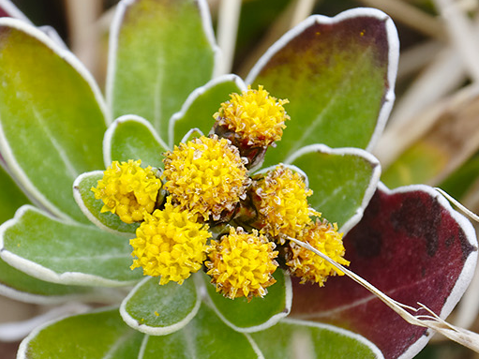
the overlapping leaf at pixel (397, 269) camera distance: 19 cm
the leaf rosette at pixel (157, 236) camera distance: 18 cm
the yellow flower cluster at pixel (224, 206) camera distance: 18 cm
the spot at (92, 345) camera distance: 19 cm
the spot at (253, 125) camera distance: 18 cm
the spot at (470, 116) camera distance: 23 cm
